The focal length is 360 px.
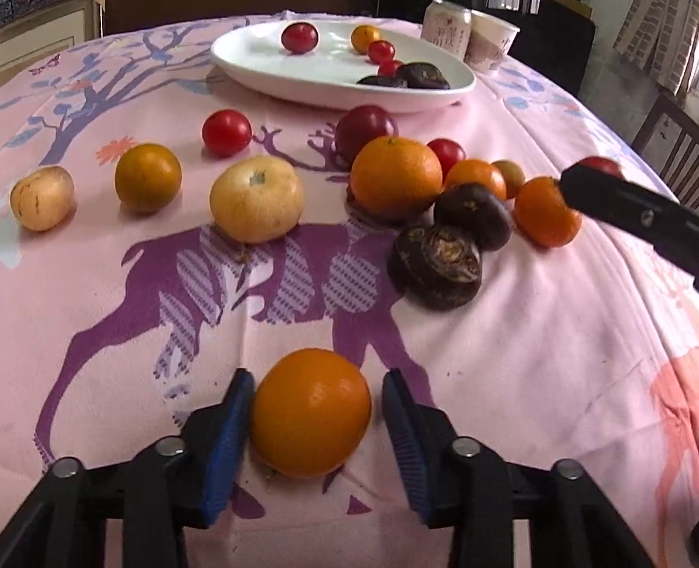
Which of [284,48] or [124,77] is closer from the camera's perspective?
[124,77]

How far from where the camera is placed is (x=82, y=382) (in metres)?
0.109

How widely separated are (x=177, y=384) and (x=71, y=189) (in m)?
0.133

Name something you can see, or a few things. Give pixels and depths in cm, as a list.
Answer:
- orange (311,412): 9.7 cm

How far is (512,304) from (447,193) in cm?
6.3

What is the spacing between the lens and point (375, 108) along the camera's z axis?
0.643ft

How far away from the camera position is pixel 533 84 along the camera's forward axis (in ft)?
1.376

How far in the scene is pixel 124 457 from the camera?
0.320 feet

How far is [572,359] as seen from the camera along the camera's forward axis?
15.2 cm

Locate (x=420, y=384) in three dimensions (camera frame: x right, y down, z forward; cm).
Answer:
(2.8, 3.9, 13.6)

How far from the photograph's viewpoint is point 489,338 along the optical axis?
6.04 inches

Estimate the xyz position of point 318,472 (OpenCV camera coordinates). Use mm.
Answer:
(-8, 57, 98)

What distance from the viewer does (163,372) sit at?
0.396 ft

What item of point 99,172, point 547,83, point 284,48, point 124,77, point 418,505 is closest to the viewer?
point 418,505

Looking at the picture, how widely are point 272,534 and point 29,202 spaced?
0.625 ft

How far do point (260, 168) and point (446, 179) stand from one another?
0.102 meters

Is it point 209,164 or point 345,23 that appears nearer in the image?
point 209,164

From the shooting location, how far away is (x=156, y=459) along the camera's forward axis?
67 mm
